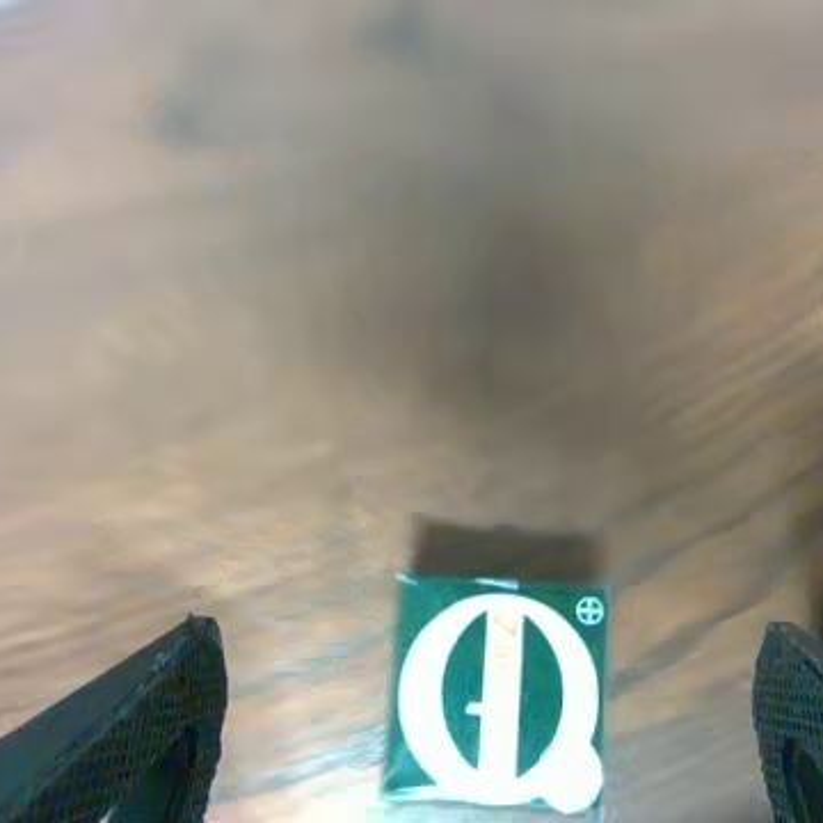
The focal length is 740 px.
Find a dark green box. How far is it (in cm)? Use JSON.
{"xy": [497, 730], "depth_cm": 22.0}
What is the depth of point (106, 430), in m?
0.270
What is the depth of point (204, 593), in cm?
25.5
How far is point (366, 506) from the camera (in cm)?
26.2
